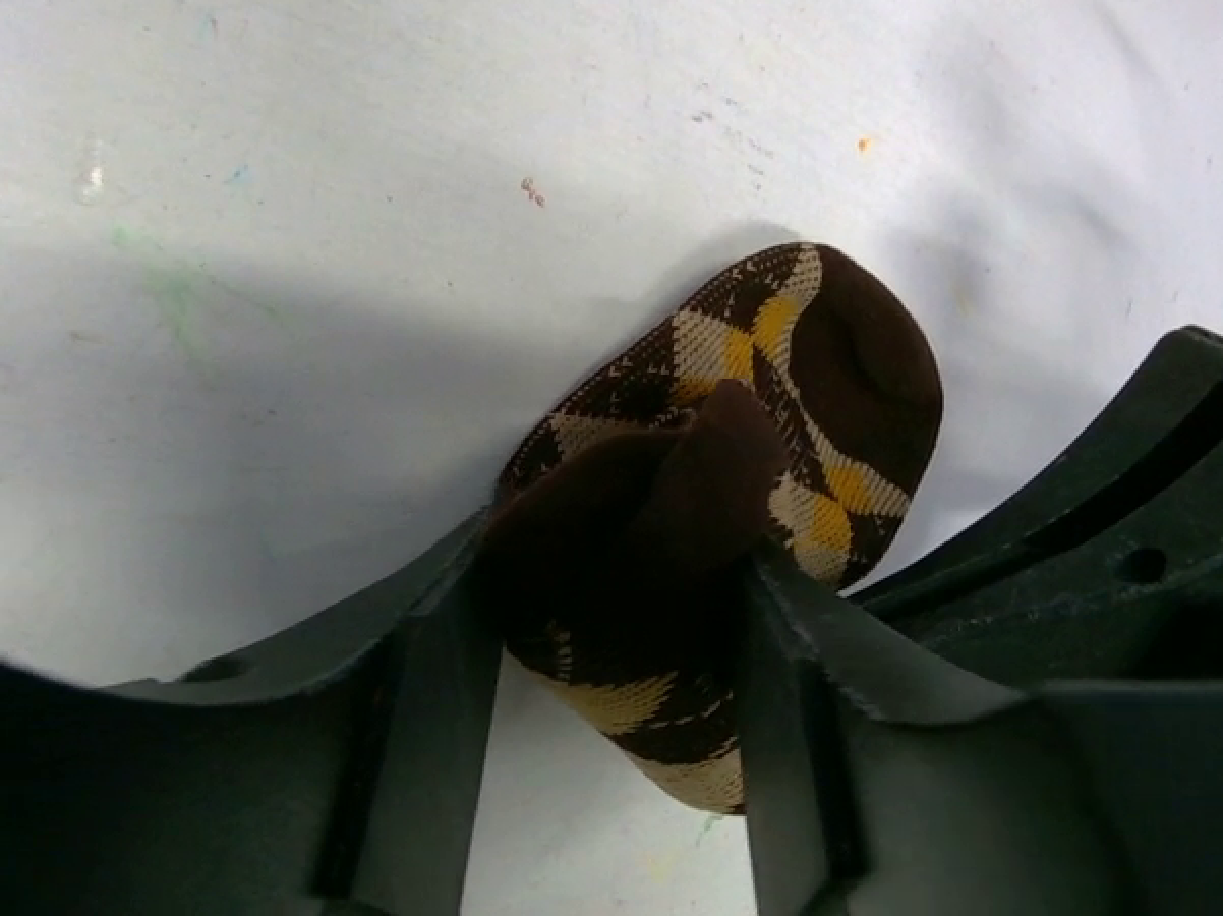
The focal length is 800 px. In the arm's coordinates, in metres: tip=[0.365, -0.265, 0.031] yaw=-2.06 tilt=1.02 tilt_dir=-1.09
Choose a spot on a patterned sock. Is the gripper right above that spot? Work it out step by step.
Patterned sock: pixel (644, 459)
Going straight down, the gripper lands at: (616, 527)
Offset right in the picture: about -0.006 m (measured parallel to the ground, though from here the point appears right of the landing spot)
Offset up in the picture: about 0.015 m
Picture right, in the arm's axes = (cos(yaw), sin(yaw)) = (cos(-2.06), sin(-2.06)) = (-0.470, -0.883)
Picture up, in the arm's axes = (-sin(yaw), cos(yaw)) = (0.883, -0.470)
Move = offset right * picture right + offset up * picture up = -0.006 * (-0.470, -0.883) + 0.015 * (0.883, -0.470) = (0.016, -0.002) m
New position = tip + move = (0.365, -0.265) + (0.016, -0.002) = (0.381, -0.267) m
Distance to move = sqrt(0.016^2 + (-0.002)^2) = 0.016 m
Lined up (within 0.02 m)? 0.016 < 0.02, so yes
